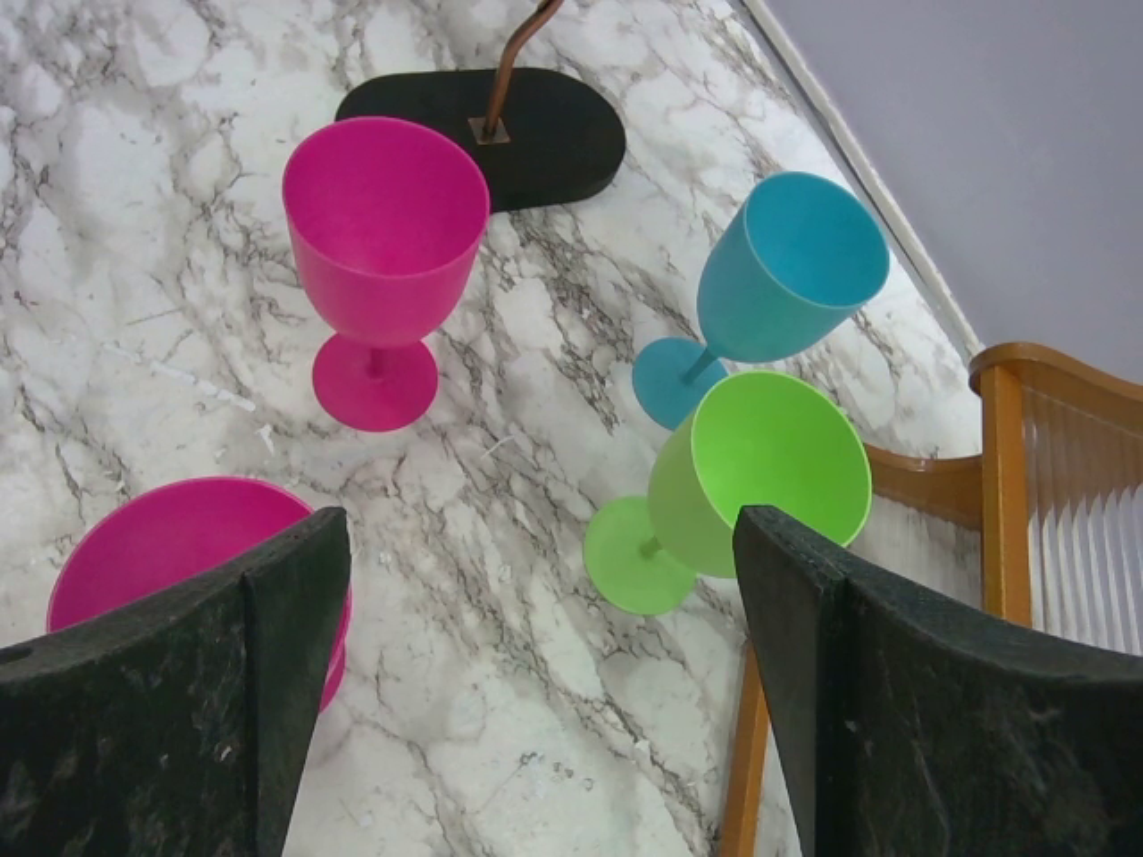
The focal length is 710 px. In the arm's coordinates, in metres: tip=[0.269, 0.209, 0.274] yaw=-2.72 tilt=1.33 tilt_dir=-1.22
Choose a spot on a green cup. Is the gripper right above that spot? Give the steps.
Green cup: pixel (763, 441)
Going straight down, the gripper lands at: (421, 667)
Offset right in the image ≈ 0.142 m
Offset up in the image ≈ 0.091 m
Image right, in the arm's axes = (cos(yaw), sin(yaw)) = (cos(-2.72), sin(-2.72)) = (-0.912, -0.409)
Image up, in the arm's axes = (-sin(yaw), cos(yaw)) = (0.409, -0.912)
Move = offset right × image right + offset up × image up = 0.142 × (-0.912, -0.409) + 0.091 × (0.409, -0.912) = (-0.092, -0.141) m
Goal = tip + move = (0.269, 0.209) + (-0.092, -0.141) = (0.177, 0.068) m
Length of the move = √((-0.092)² + (-0.141)²) = 0.168 m
Lined up (within 0.02 m)? 0.168 ≥ 0.02, so no
